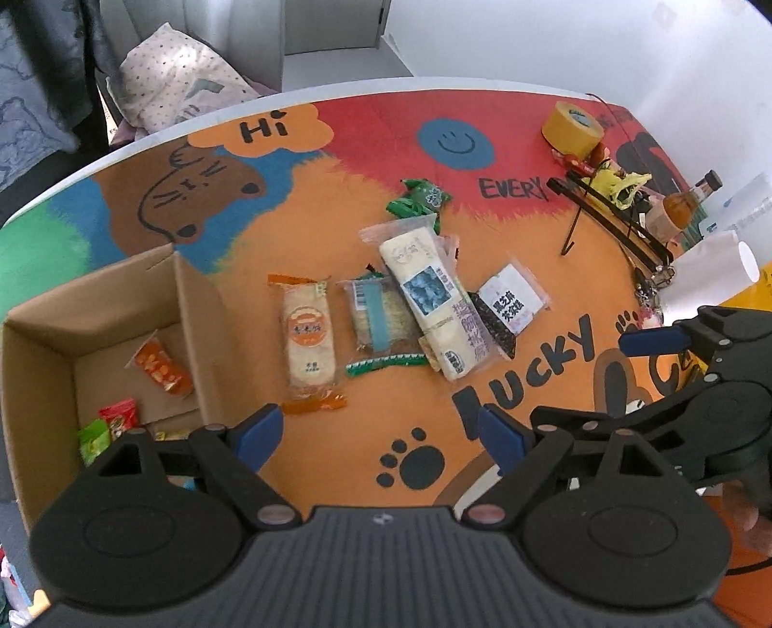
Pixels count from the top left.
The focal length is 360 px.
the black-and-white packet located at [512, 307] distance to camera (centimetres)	28.1
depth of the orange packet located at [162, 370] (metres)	0.218
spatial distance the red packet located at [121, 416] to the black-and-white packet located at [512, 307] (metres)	0.319
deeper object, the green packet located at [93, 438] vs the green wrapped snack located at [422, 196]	green wrapped snack
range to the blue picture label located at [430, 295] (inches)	10.2
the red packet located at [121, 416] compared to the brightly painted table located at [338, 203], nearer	red packet
